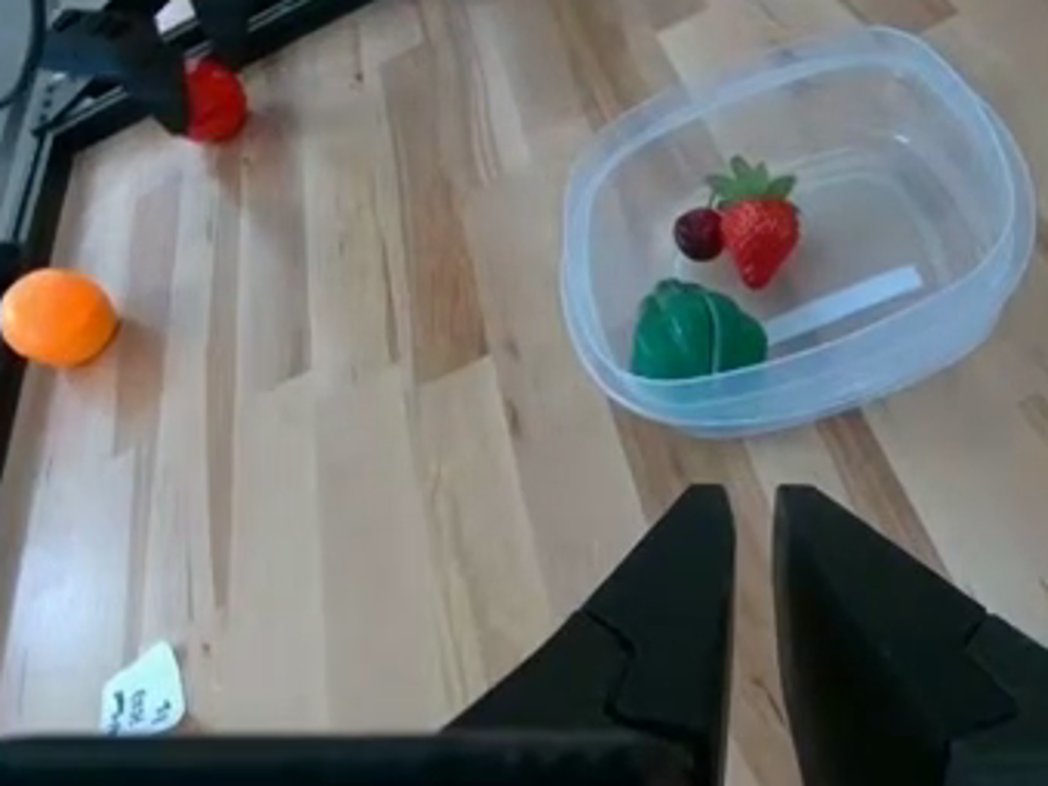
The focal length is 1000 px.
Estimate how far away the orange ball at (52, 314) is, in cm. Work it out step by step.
Actual span ≈ 5.3 cm
Edge pixels: (18, 280), (94, 356)
Apparent span = sqrt((94 - 18)^2 + (356 - 280)^2) = 107 px
Depth = focal length * actual span / apparent span = 1000 * 5.3 / 107 = 49.5 cm
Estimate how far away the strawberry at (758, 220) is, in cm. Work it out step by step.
Actual span ≈ 2.9 cm
Edge pixels: (724, 227), (796, 214)
Apparent span = sqrt((796 - 724)^2 + (227 - 214)^2) = 73 px
Depth = focal length * actual span / apparent span = 1000 * 2.9 / 73 = 39.7 cm
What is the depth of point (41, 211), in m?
0.644
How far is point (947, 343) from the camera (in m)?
0.339
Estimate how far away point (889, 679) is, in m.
0.068
